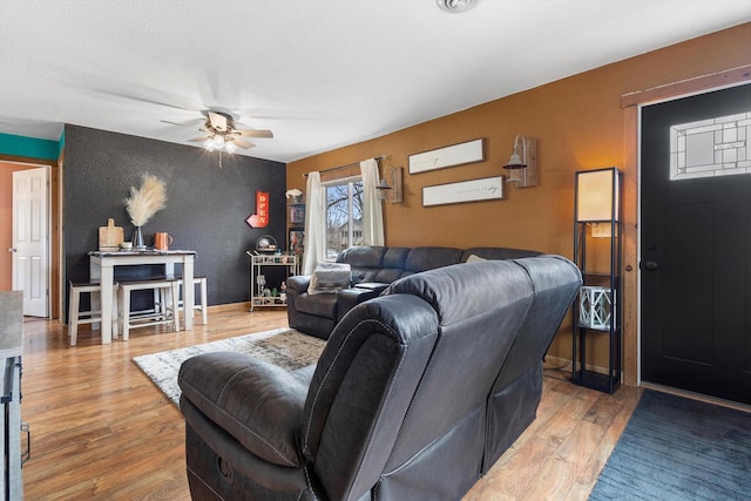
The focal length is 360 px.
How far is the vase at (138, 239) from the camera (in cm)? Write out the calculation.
Edge pixels: (138, 226), (138, 248)
Real size ~ 28.3 cm
Size in pixels = 248 - 226 = 22 px
Distance = focal length * real size / size in pixels = 360 * 28.3 / 22 = 463.1 cm
